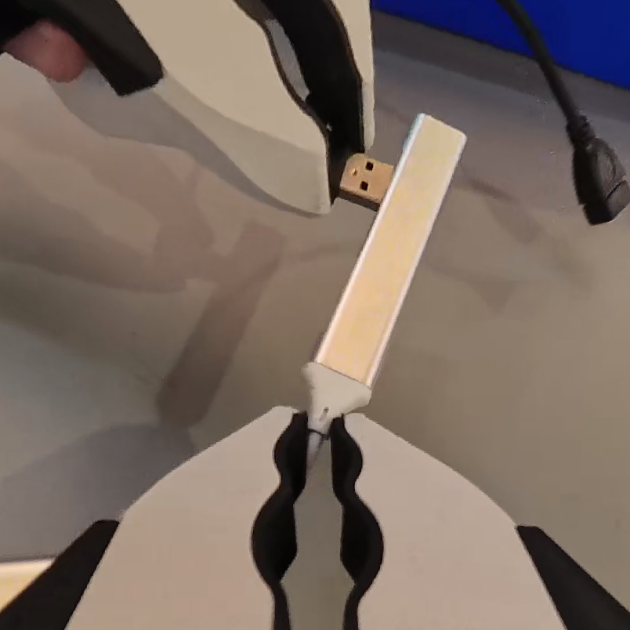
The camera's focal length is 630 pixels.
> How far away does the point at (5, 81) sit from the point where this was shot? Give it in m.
0.277
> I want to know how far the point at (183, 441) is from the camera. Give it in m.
0.221
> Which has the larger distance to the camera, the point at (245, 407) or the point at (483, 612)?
point at (245, 407)
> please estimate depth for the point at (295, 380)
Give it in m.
0.244
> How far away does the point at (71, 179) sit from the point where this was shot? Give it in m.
0.263
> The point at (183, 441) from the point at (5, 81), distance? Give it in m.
0.160
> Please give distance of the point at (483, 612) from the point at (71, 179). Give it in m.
0.237
